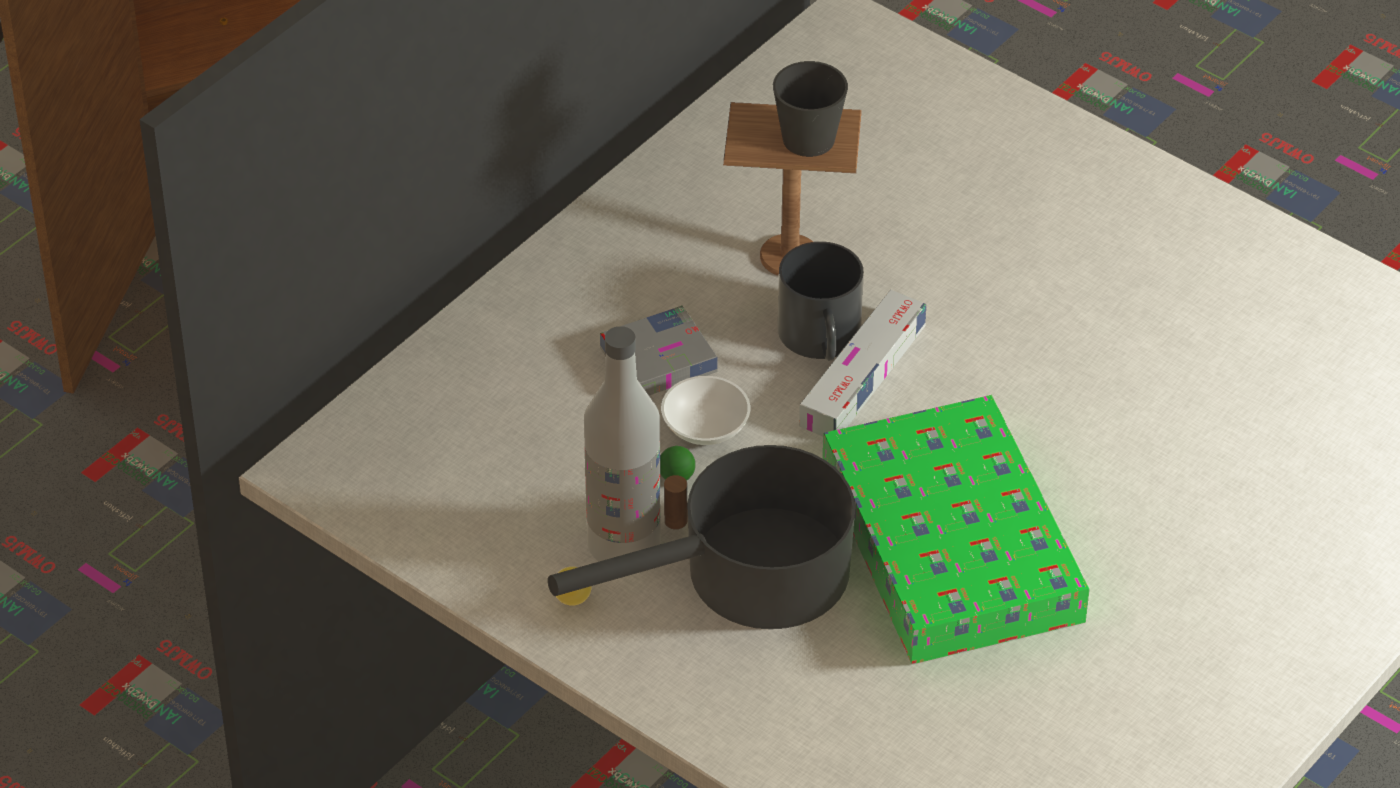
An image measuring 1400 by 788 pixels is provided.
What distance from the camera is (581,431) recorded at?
4088 mm

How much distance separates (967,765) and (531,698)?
113.9cm

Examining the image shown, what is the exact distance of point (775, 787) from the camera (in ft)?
12.329

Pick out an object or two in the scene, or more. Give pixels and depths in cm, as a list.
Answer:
- bottle (621, 457): 383.2 cm
- bowl (705, 409): 410.5 cm

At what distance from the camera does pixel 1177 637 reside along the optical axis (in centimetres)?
389.1

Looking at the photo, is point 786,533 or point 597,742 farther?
point 597,742

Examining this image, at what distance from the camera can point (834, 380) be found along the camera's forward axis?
4.091 metres

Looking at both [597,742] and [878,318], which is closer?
[878,318]

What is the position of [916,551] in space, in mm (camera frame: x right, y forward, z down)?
(220, 3899, 160)

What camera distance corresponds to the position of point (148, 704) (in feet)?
15.763

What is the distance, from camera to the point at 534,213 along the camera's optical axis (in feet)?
14.365

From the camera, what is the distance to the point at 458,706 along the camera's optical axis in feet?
15.752

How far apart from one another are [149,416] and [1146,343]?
1.562 m

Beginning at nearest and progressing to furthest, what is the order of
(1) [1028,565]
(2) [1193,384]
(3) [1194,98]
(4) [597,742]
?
1. (1) [1028,565]
2. (2) [1193,384]
3. (4) [597,742]
4. (3) [1194,98]

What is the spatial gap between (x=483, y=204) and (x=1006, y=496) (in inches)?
28.30

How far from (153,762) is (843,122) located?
1263mm

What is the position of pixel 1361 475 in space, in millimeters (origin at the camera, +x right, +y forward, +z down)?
(697, 4046, 86)

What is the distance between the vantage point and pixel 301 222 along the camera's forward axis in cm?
400.1
